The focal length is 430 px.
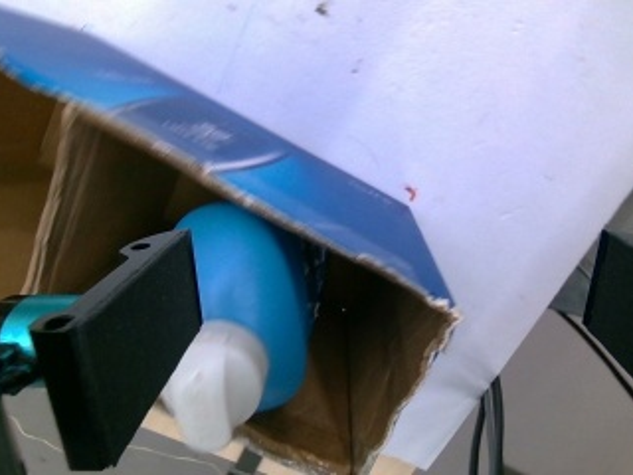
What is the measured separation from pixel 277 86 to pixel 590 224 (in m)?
0.253

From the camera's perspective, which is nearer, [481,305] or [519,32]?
[519,32]

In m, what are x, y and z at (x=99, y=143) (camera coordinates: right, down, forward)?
(-0.083, -0.036, 0.173)

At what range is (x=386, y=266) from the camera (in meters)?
0.154

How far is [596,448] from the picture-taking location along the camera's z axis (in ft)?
3.826

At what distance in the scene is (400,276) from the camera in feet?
0.504

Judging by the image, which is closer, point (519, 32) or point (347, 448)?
point (347, 448)

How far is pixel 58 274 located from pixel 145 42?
183 millimetres

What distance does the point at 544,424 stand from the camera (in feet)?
3.772

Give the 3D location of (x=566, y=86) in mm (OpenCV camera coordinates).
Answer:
(173, -105, 281)

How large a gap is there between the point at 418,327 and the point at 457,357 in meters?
0.188

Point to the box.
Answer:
(262,179)

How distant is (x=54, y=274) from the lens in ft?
0.571

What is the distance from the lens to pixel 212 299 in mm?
151

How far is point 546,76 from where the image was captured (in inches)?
11.03

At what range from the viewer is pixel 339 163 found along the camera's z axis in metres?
0.307

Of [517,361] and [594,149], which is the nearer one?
[594,149]

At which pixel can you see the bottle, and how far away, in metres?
(252, 287), 0.156 metres

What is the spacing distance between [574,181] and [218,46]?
0.268 m
